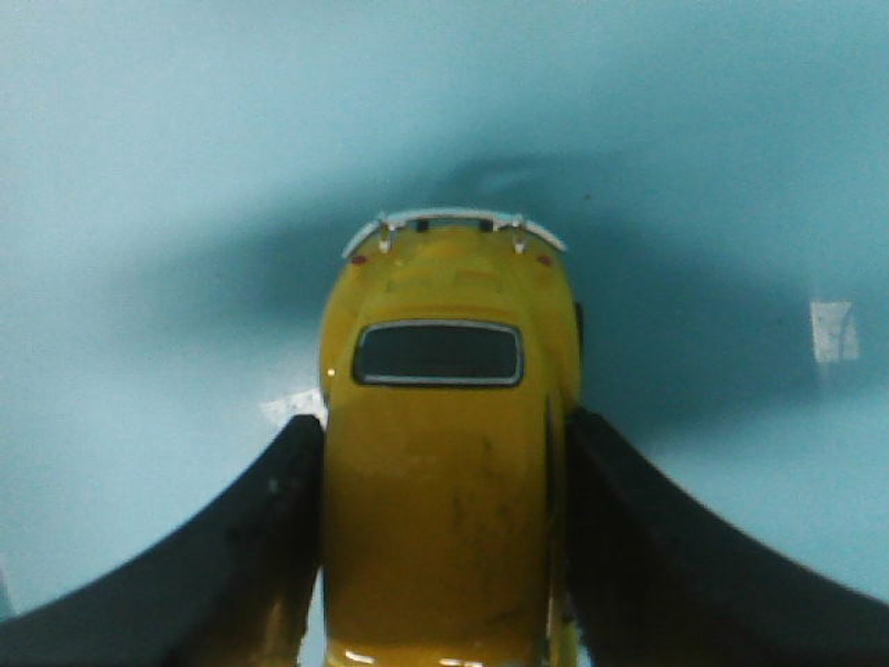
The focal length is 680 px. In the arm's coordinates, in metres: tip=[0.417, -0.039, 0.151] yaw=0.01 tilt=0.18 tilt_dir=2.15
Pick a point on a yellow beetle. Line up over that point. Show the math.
Yellow beetle: at (452, 341)
Spot straight below the gripper: (443, 500)
Offset right in the image ≈ 0.001 m
Offset up in the image ≈ 0.030 m
Image right, in the arm's axes = (cos(yaw), sin(yaw)) = (cos(0.01), sin(0.01)) = (1.000, 0.010)
Image up, in the arm's axes = (-sin(yaw), cos(yaw)) = (-0.010, 1.000)
Move = offset right × image right + offset up × image up = 0.001 × (1.000, 0.010) + 0.030 × (-0.010, 1.000) = (0.001, 0.030) m
Target = tip + move = (0.417, -0.039) + (0.001, 0.030) = (0.418, -0.009) m
Distance to move = √(0.001² + 0.030²) = 0.030 m
Lined up before the move (within 0.02 m)? 0.030 ≥ 0.02, so no
